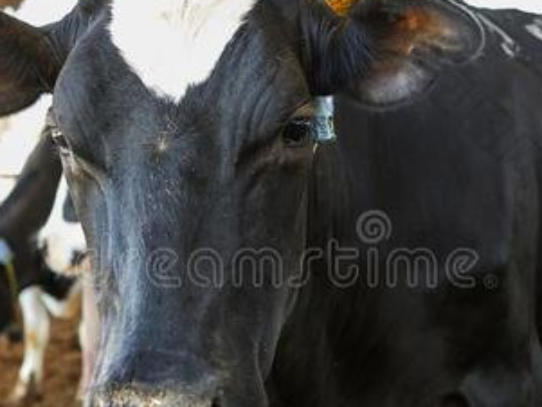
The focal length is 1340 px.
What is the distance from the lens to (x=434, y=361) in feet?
9.46

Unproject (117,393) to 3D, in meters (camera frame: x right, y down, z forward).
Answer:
(-0.23, 0.29, 2.01)

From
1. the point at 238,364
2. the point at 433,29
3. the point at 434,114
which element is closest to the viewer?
the point at 238,364

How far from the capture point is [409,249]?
290cm

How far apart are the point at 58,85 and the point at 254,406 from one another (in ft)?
2.28

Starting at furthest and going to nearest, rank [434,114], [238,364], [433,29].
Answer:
[434,114], [433,29], [238,364]

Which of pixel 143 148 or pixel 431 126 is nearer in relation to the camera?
pixel 143 148

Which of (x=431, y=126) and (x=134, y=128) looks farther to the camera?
(x=431, y=126)

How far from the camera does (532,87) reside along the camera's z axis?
3.54 m

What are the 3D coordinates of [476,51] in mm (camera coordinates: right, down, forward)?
(399, -295, 2600)

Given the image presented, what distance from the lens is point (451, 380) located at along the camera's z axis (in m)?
2.89

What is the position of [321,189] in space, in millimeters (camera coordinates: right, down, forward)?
(103, -28, 2740)

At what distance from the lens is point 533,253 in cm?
311

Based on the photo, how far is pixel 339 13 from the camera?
265 cm

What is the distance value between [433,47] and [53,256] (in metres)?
6.26

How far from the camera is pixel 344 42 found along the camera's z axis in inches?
101

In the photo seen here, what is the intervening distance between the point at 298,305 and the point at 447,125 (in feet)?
1.99

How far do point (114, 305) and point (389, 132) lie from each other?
0.93m

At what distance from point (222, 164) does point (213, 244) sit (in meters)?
0.14

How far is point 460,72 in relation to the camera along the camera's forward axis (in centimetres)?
317

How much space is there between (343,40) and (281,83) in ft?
0.85

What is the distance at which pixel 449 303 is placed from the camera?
9.44 feet

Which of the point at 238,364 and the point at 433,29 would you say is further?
the point at 433,29
